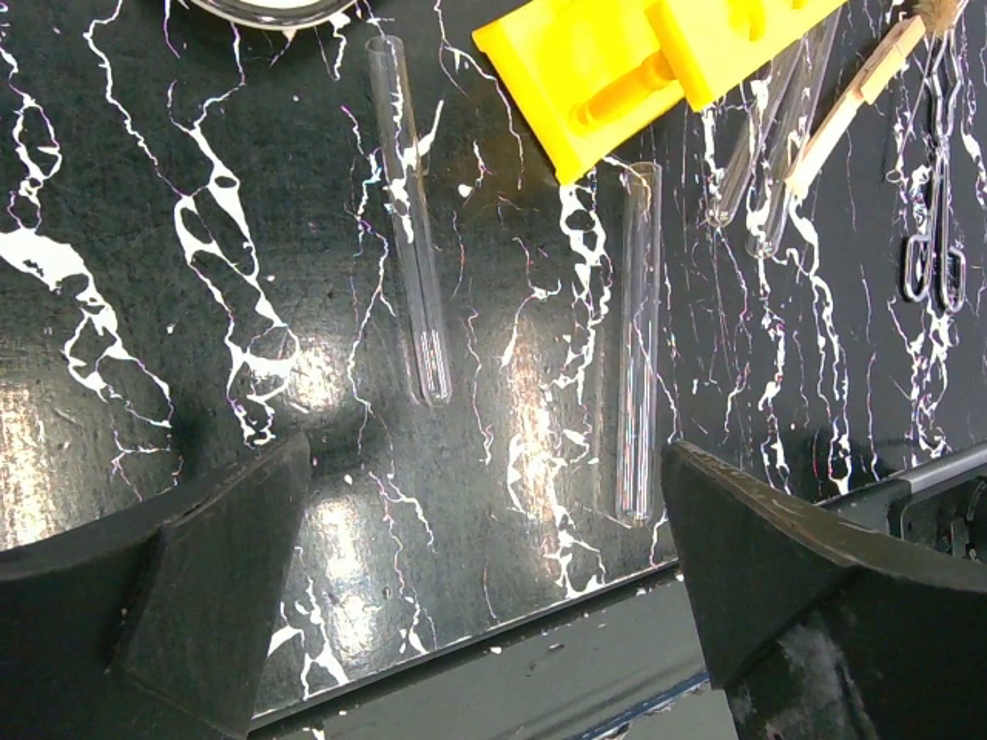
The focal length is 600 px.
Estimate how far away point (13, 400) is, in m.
0.190
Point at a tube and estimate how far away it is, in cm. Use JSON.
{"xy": [389, 73], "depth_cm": 24.7}
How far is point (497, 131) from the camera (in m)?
0.271
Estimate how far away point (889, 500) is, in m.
0.413
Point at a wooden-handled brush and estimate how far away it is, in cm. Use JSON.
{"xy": [879, 76], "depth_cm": 38.3}
